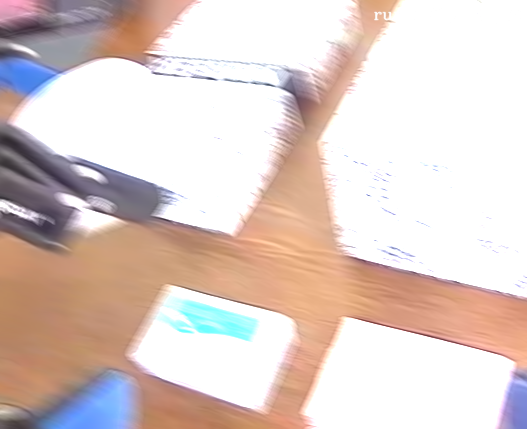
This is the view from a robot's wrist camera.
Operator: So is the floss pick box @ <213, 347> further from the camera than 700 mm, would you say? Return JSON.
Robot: {"answer": false}
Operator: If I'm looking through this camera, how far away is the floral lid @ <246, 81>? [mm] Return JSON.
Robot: {"answer_mm": 510}
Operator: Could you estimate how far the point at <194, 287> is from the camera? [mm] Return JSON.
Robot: {"answer_mm": 422}
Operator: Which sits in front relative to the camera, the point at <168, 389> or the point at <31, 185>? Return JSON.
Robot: {"answer": "point at <31, 185>"}
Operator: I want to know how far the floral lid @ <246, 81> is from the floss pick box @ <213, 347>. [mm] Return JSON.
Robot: {"answer_mm": 247}
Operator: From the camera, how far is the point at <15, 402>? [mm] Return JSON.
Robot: {"answer_mm": 388}
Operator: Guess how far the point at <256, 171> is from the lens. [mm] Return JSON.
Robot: {"answer_mm": 473}
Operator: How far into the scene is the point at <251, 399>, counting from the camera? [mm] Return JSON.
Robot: {"answer_mm": 338}
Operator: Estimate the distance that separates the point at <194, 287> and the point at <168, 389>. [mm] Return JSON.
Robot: {"answer_mm": 79}
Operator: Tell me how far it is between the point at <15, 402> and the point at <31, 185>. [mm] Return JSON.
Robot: {"answer_mm": 269}
